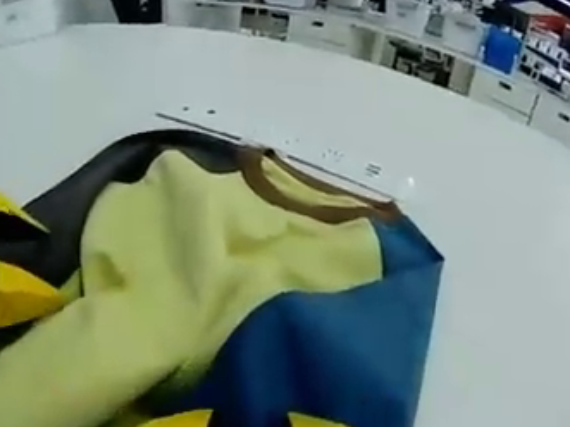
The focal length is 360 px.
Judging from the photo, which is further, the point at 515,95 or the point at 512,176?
the point at 515,95

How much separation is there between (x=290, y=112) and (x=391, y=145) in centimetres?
13.3

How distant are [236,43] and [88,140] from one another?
59.0 cm

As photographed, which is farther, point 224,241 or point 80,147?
point 80,147

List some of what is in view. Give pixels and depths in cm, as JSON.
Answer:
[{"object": "strip", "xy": [257, 179], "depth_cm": 29.7}]

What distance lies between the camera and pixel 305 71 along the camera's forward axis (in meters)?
0.645

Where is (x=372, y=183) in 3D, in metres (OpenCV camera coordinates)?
(0.082, -0.029, 0.332)

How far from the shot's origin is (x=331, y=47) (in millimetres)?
2034

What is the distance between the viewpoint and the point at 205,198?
21.8cm

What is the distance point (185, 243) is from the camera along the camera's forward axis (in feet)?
0.640

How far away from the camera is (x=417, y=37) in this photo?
1845 millimetres

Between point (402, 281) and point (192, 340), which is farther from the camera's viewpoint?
point (402, 281)

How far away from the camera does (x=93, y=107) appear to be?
15.96 inches

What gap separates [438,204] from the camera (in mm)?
325

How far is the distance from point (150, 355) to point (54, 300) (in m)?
0.064

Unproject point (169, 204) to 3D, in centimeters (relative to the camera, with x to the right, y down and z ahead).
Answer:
(-7.4, -0.7, 22.5)

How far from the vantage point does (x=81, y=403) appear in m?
0.111

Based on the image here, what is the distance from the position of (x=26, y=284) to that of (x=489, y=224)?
1.209 ft
